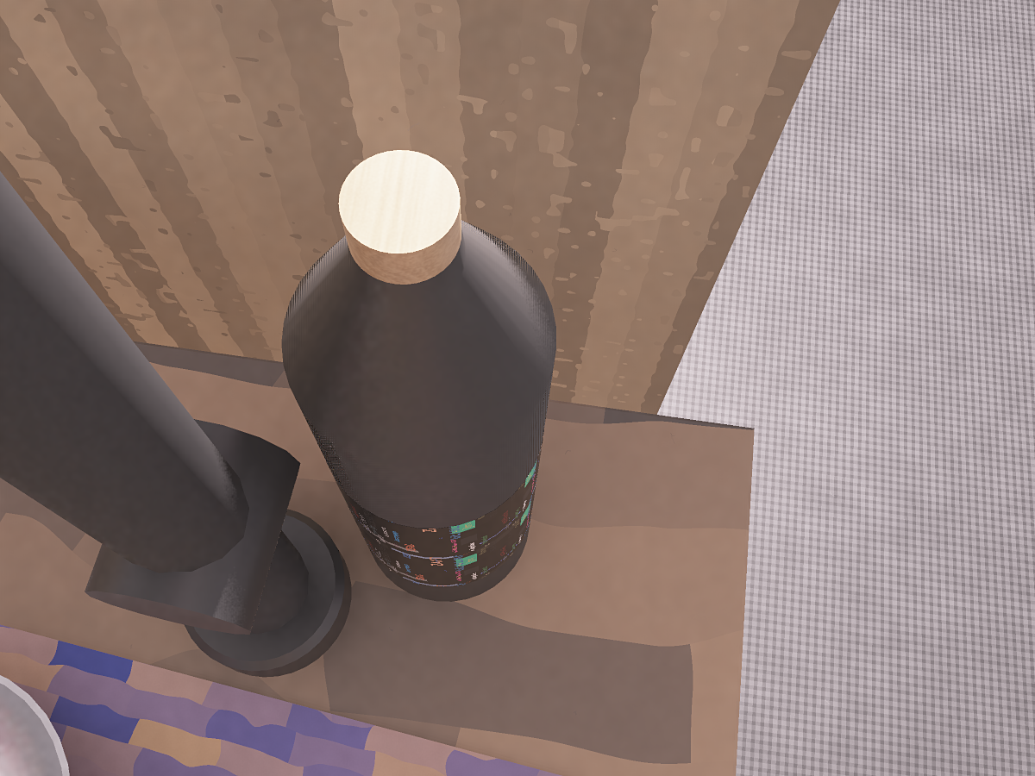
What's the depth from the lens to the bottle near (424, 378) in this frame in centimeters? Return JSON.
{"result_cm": 28.3}
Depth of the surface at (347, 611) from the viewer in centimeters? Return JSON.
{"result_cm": 50.7}
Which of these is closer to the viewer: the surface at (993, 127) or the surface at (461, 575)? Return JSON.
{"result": "surface at (461, 575)"}
